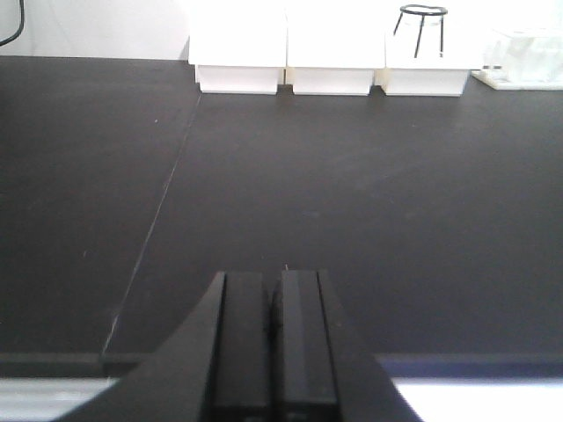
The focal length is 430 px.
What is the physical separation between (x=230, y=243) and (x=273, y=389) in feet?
1.033

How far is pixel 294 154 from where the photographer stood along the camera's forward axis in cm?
54.5

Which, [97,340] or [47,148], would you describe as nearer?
[97,340]

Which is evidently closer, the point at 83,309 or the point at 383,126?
the point at 83,309

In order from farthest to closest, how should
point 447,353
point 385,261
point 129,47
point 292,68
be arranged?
1. point 129,47
2. point 292,68
3. point 385,261
4. point 447,353

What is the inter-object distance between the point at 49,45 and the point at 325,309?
3.205 feet

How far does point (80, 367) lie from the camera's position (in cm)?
28.8

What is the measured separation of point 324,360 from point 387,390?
13mm

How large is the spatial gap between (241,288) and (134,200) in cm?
36.5

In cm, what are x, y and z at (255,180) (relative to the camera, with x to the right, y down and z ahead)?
(-1.7, -1.3, 48.6)

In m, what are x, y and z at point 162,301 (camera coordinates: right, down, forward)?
(-0.081, 0.083, 0.329)

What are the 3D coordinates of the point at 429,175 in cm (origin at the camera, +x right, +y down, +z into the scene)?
(18.5, -2.0, 50.6)

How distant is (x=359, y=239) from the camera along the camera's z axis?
0.398 metres

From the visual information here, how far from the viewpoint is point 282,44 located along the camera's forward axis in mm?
705

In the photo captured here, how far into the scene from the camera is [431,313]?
324 millimetres

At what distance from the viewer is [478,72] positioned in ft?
2.795

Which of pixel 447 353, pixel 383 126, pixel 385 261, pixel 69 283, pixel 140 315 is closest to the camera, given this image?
pixel 447 353

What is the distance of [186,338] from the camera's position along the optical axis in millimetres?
86

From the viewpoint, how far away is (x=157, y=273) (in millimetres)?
354

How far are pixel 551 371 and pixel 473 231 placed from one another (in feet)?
0.484

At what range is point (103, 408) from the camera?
0.207 feet

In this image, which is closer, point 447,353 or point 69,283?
point 447,353

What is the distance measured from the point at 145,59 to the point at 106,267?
2.153 ft
